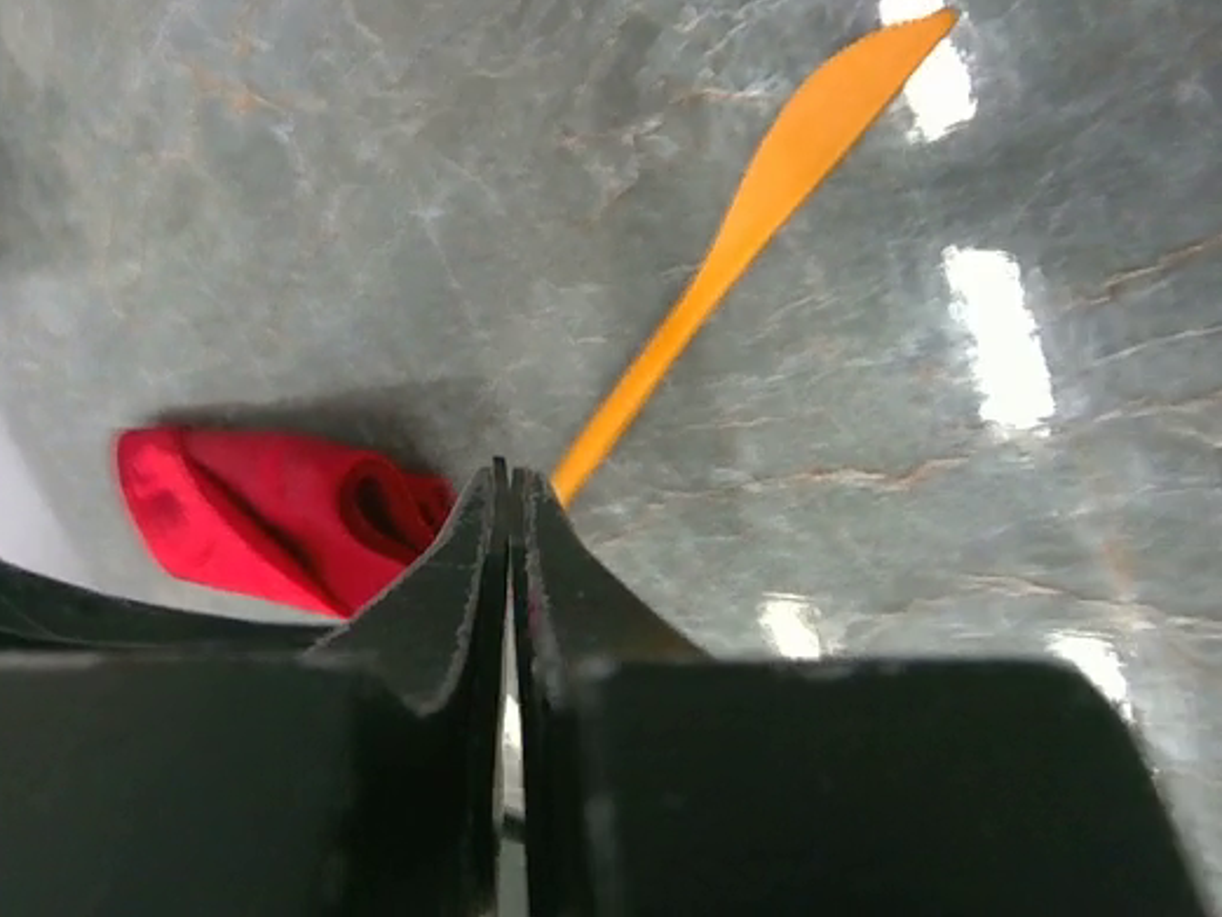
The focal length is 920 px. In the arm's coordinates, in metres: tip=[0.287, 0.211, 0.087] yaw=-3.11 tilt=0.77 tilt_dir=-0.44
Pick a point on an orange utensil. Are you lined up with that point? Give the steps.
Orange utensil: pixel (859, 80)
Where the gripper would land if lowered vertically: (744, 312)
Error right in the image ≈ 0.017 m
Error up in the image ≈ 0.052 m
Image right, in the arm's axes = (cos(yaw), sin(yaw)) = (cos(-3.11), sin(-3.11)) = (-1.000, -0.032)
Image up, in the arm's axes = (-sin(yaw), cos(yaw)) = (0.032, -1.000)
Move = error right · image right + error up · image up = 0.017 · (-1.000, -0.032) + 0.052 · (0.032, -1.000) = (-0.015, -0.053) m
Target = tip + move = (0.287, 0.211) + (-0.015, -0.053) = (0.272, 0.158) m
Distance to move = √((-0.015)² + (-0.053)²) = 0.055 m
Lined up (within 0.02 m)? 0.055 ≥ 0.02, so no
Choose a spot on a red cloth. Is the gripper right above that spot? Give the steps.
Red cloth: pixel (296, 491)
Where the gripper would land if lowered vertically: (744, 312)
Error right in the image ≈ -0.147 m
Error up in the image ≈ -0.111 m
Image right, in the arm's axes = (cos(yaw), sin(yaw)) = (cos(-3.11), sin(-3.11)) = (-1.000, -0.032)
Image up, in the arm's axes = (-sin(yaw), cos(yaw)) = (0.032, -1.000)
Move = error right · image right + error up · image up = -0.147 · (-1.000, -0.032) + (-0.111) · (0.032, -1.000) = (0.143, 0.116) m
Target = tip + move = (0.287, 0.211) + (0.143, 0.116) = (0.430, 0.327) m
Distance to move = √(0.143² + 0.116²) = 0.184 m
Lined up (within 0.02 m)? 0.184 ≥ 0.02, so no
